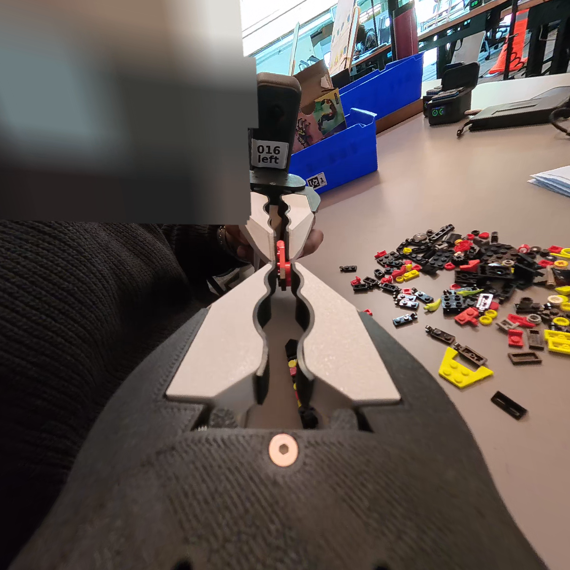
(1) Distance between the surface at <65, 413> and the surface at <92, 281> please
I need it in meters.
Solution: 0.086 meters.
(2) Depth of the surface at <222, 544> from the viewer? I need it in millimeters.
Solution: 38 millimeters.
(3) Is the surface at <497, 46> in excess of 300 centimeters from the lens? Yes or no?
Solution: Yes.
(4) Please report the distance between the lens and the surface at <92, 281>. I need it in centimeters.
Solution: 17.4 centimeters.
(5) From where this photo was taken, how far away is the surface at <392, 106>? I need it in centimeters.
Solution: 71.3 centimeters.
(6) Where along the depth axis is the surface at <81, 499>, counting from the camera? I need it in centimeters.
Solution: 4.6 centimeters.
